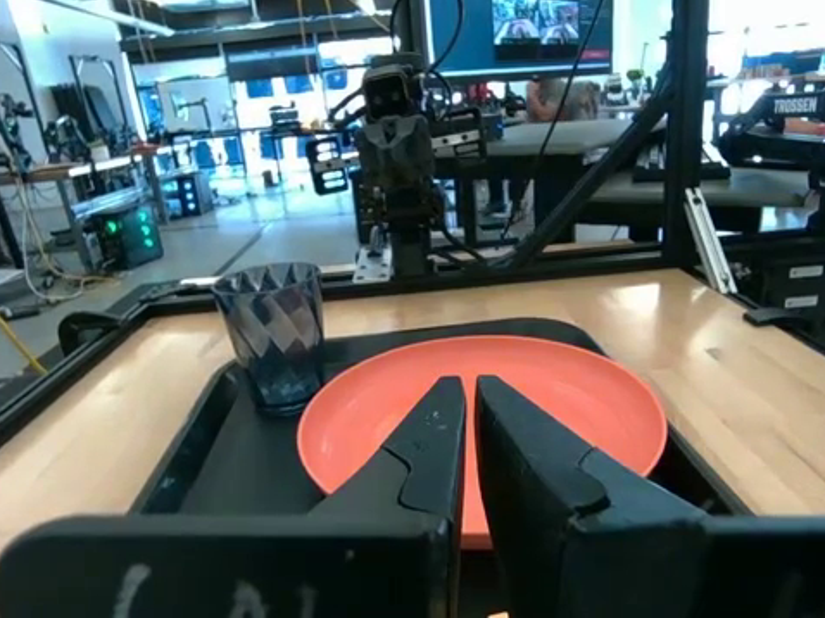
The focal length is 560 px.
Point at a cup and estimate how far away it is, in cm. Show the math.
Position in the image: (268, 296)
Endpoints: (232, 343), (321, 337)
Span in the image = sqrt((321 - 232)^2 + (343 - 337)^2) = 89 px
Real span ≈ 7.6 cm
Distance = focal length * real span / span in the image = 560 * 7.6 / 89 = 47.8 cm
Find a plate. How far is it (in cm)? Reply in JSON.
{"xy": [585, 390], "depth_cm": 43.7}
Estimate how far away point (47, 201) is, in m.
4.621
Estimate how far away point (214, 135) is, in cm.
542.3
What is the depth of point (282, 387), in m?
0.491
